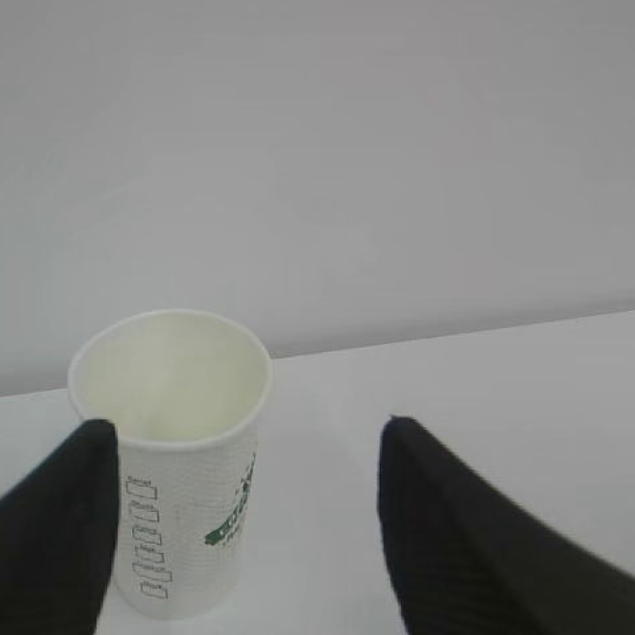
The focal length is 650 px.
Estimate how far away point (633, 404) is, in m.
0.44
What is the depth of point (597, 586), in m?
0.07
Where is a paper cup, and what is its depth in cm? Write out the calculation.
Position in the image: (179, 380)
Opposite edges: (154, 313), (223, 597)
Span in pixels = √((223 − 154)² + (597 − 313)²) = 292 px
Real span ≈ 13.3 cm
Distance from the camera = focal length × real span / span in pixels = 650 × 13.3 / 292 = 29.6 cm
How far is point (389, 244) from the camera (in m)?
0.47
